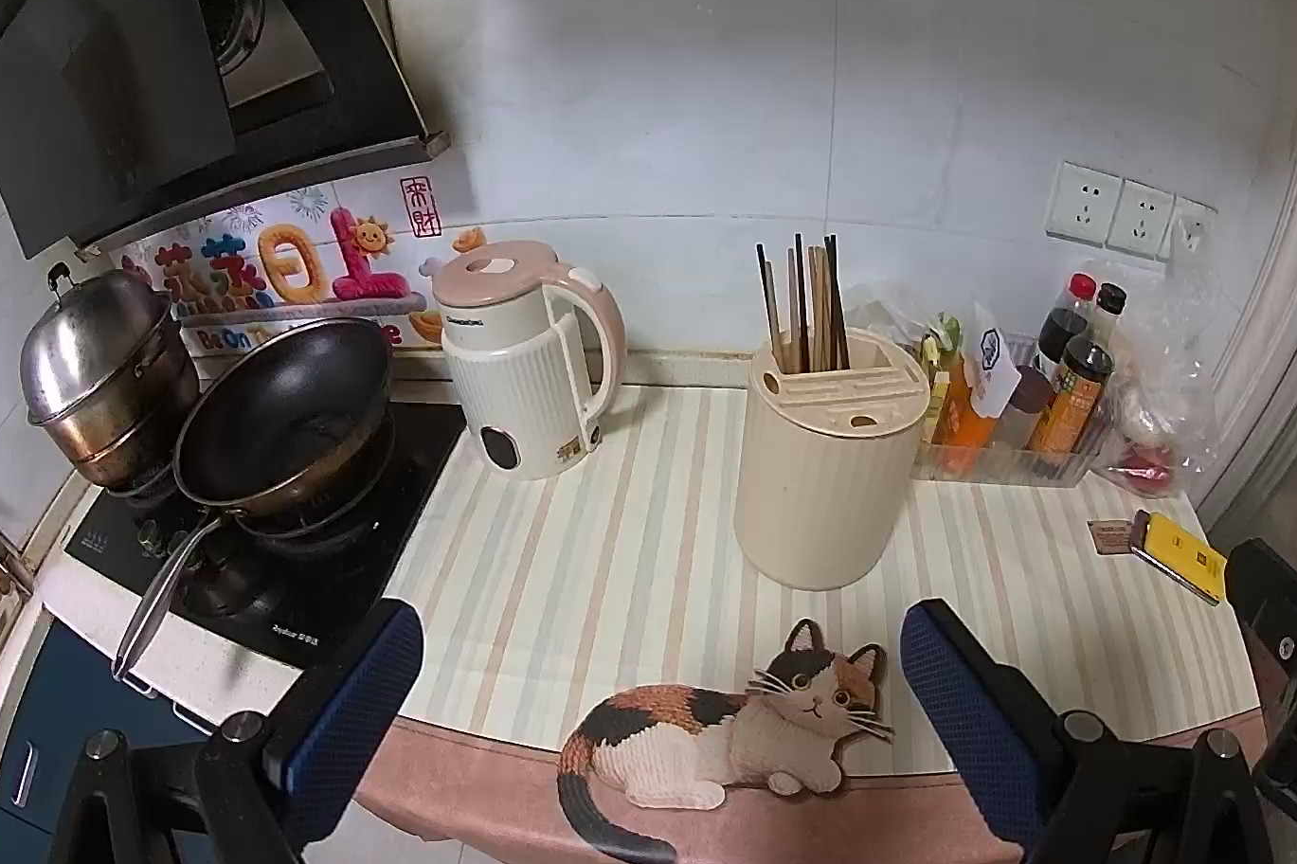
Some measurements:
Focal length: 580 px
Please work out how wide the cream utensil holder is. Reply in plain English.
14.2 cm

Which is the far one, the black pan at (272,437) or the cream utensil holder? Reply in plain English.
The more distant is the black pan.

How far into the scene is the pink-lidded kettle, counting from the camera? Reply in plain English.
Roughly 51.2 cm from the viewpoint.

Measure the straight-line distance from the pink-lidded kettle at (509,300) to the cream utensil holder at (830,441). Reply in plain English.
Just about 31.1 cm.

